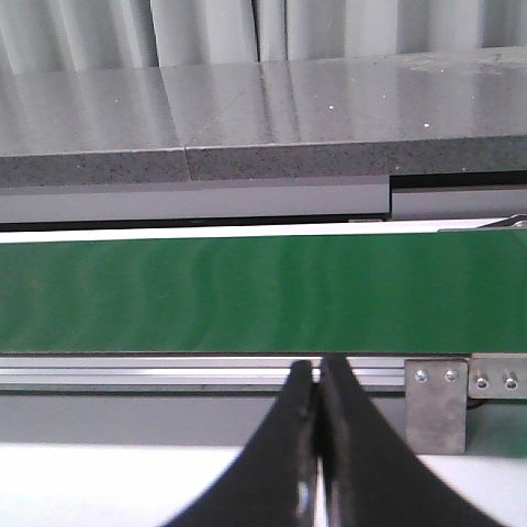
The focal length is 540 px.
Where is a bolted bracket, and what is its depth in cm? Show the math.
Position in the image: (435, 381)
Edge pixels: (406, 406), (466, 406)
Size in pixels = 466 - 406 = 60 px
Actual size ≈ 3.3 cm
Depth = focal length * actual size / size in pixels = 540 * 3.3 / 60 = 29.7 cm
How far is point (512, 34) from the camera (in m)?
1.121
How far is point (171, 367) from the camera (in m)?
0.312
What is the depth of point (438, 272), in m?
0.369
